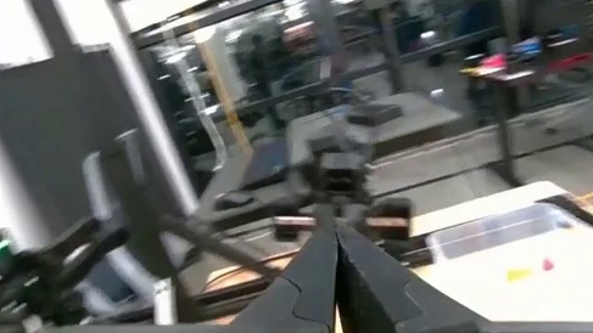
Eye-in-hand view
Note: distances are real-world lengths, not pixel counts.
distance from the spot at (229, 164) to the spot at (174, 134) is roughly 7.9 feet
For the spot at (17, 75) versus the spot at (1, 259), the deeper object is the spot at (17, 75).
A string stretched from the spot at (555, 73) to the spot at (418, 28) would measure 5.1 feet.
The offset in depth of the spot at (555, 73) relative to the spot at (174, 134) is -5.3 feet.
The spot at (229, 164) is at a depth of 4.8 feet.
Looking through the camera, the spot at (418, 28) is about 11.2 feet away.
